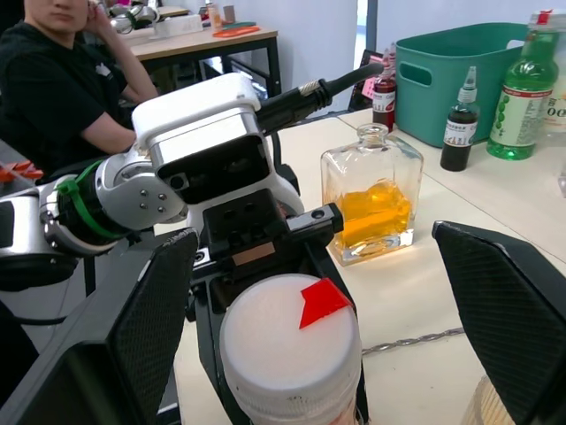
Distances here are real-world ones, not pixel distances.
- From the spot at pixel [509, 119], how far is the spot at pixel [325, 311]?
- 20.9 inches.
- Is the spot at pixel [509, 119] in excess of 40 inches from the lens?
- No.
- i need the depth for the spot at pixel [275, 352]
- 3.3 inches.
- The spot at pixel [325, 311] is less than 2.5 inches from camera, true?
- No.
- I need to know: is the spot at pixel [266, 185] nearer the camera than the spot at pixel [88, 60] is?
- Yes.
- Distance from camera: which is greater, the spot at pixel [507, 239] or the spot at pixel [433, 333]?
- The spot at pixel [433, 333].
